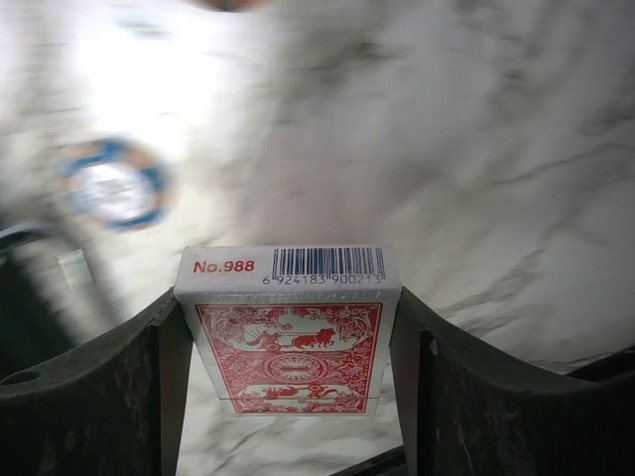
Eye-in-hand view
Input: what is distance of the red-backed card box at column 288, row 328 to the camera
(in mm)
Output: 132 mm
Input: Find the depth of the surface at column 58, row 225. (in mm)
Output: 193 mm
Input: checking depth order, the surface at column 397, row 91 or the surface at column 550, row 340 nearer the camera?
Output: the surface at column 397, row 91
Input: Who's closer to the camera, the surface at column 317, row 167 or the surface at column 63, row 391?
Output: the surface at column 63, row 391
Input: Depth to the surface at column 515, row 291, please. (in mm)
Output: 192 mm
